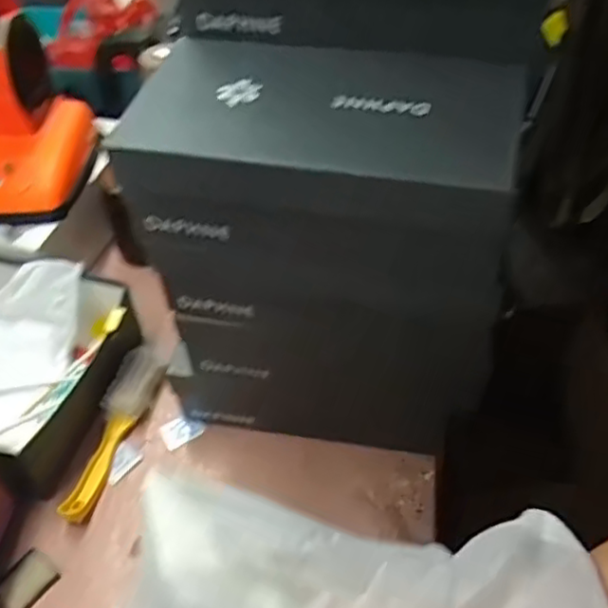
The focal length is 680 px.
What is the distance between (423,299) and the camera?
0.559 metres

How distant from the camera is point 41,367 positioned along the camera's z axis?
826mm

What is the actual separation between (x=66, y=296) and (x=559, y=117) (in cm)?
84.9

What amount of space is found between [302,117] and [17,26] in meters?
0.489

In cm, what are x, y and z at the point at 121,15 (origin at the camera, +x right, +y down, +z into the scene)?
(-29.6, -46.7, 110.4)

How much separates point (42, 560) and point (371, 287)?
17.45 inches

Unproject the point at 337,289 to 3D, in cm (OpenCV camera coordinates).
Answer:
(2.7, -1.2, 57.0)

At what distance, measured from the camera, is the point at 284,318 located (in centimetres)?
61.3

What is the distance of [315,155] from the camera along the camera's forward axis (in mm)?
476

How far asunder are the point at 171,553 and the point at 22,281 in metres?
0.481

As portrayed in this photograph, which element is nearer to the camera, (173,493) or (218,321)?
(173,493)

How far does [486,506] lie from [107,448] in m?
0.688

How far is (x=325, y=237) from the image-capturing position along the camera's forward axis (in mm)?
527

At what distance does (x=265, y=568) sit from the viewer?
17.37 inches

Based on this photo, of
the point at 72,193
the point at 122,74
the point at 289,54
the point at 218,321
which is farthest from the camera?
the point at 122,74

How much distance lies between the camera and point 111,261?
0.972 metres

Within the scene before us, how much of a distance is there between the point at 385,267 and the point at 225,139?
0.157 metres

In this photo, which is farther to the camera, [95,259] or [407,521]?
[95,259]

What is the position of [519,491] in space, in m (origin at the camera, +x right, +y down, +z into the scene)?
(0.358, 0.314, 1.137)

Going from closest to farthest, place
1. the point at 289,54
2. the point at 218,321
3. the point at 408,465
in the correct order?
the point at 289,54
the point at 218,321
the point at 408,465

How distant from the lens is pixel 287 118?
1.659 feet

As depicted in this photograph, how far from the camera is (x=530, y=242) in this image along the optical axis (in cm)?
112.1

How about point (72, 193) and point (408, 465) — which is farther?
point (72, 193)
